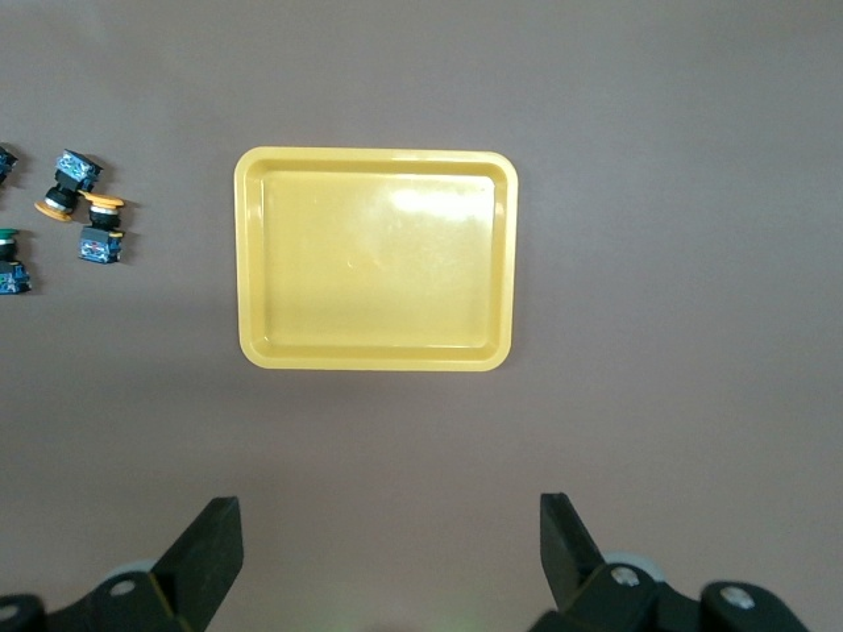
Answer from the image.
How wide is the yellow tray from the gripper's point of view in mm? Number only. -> 329
